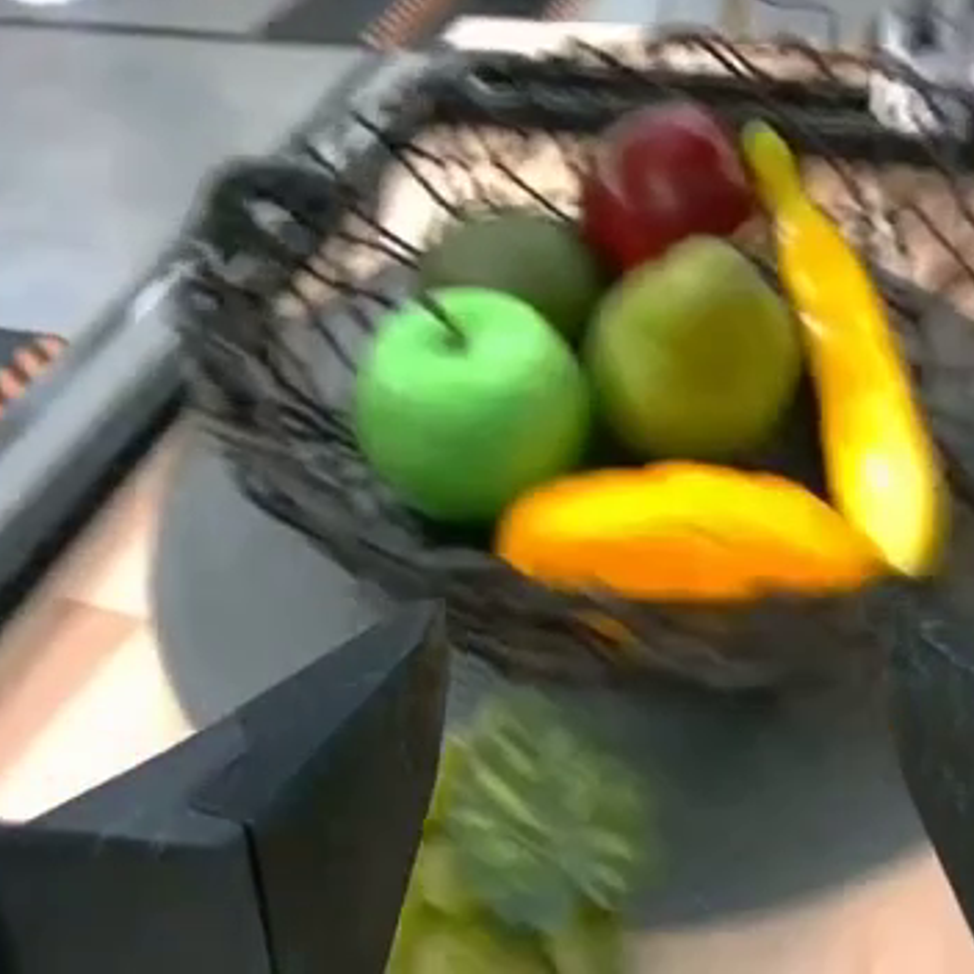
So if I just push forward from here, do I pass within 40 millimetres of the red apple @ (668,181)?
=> Nope
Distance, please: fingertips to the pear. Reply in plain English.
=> Close to 202 millimetres.
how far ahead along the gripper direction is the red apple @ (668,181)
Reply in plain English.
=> 281 millimetres from the fingertips.
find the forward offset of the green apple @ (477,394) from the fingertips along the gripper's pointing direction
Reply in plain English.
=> Roughly 176 millimetres.
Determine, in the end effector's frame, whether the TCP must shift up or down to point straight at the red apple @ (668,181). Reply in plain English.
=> Go up.
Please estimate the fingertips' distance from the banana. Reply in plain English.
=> The banana is 239 millimetres away.
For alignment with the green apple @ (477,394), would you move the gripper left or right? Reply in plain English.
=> The green apple @ (477,394)? left.
